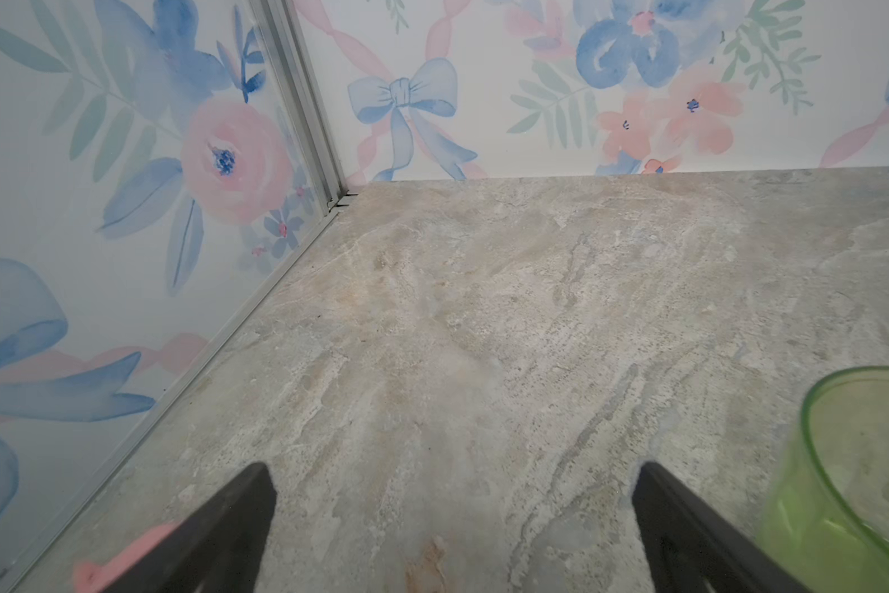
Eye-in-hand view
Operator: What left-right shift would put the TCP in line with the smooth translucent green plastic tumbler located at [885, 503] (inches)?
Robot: right: 7.0 inches
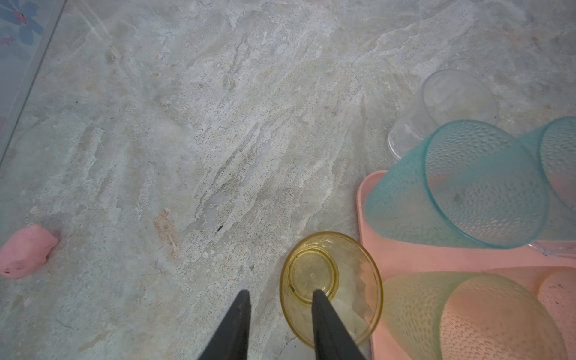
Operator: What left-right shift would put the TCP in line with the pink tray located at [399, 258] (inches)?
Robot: right: 5.1 inches
